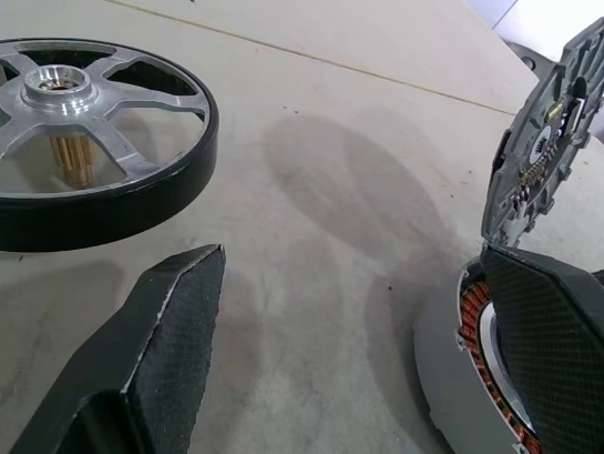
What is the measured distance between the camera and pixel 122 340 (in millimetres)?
63

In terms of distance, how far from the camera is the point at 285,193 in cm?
19.2

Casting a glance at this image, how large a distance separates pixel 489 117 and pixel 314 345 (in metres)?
0.33

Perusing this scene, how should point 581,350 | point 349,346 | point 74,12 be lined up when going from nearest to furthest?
point 581,350 → point 349,346 → point 74,12

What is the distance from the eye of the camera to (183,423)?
7.4 centimetres

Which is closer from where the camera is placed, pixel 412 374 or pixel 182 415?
pixel 182 415

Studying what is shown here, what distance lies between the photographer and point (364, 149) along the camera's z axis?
0.25 meters

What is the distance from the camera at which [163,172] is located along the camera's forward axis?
4.33 inches

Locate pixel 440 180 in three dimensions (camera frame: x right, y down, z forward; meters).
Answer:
(0.087, -0.029, 0.270)

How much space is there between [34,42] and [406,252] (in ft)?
0.55

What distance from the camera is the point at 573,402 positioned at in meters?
0.07

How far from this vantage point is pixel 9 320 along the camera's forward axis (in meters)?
0.11

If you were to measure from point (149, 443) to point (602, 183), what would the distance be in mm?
531

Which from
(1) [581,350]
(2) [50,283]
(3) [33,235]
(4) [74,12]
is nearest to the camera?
(1) [581,350]

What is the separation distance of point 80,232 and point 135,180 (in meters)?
0.02

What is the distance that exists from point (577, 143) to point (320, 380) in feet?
0.45

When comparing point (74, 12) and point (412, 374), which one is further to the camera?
point (74, 12)

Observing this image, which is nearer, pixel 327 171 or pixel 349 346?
pixel 349 346

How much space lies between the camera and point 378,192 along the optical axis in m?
0.23

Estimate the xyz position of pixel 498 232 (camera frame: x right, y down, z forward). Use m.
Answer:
(0.077, 0.002, 0.169)

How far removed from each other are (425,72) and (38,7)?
30.0 cm

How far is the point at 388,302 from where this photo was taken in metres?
0.18

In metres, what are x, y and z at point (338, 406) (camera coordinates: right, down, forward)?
(0.012, 0.058, 0.141)
